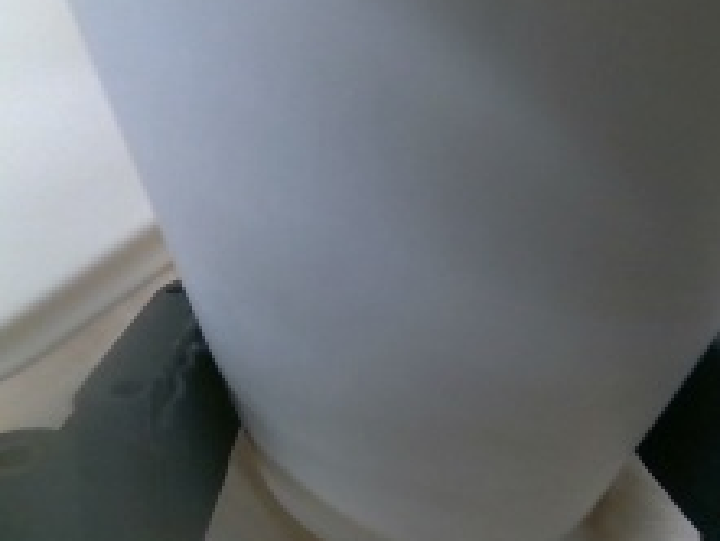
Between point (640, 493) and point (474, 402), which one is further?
point (640, 493)

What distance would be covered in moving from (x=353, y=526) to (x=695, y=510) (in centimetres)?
3.9

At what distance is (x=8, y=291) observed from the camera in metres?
0.114

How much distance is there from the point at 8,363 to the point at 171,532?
0.056 metres

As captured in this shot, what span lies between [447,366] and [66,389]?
0.081 metres

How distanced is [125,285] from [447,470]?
75mm

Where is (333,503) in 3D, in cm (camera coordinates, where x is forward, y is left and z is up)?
(7.7, 0.3, -2.6)

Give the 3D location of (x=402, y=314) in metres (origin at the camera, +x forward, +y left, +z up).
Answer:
(0.053, -0.003, -0.003)

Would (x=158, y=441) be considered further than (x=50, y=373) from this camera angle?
No

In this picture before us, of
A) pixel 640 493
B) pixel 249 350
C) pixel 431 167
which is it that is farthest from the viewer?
pixel 640 493

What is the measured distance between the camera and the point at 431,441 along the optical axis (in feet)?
0.209

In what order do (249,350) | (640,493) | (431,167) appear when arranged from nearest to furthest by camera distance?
1. (431,167)
2. (249,350)
3. (640,493)

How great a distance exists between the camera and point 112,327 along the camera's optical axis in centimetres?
12.2

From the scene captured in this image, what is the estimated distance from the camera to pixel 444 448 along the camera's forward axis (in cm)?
6.4

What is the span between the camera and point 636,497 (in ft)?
0.346

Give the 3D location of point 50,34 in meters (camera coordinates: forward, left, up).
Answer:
(0.147, 0.064, 0.049)

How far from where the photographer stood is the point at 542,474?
0.069 meters

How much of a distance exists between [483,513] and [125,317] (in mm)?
75

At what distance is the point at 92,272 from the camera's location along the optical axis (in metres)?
0.117

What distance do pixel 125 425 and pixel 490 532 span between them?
4.0 cm

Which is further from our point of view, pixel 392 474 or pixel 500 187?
pixel 392 474

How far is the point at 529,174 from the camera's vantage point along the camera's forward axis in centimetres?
4.3

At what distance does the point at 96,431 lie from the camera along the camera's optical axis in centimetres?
6.7
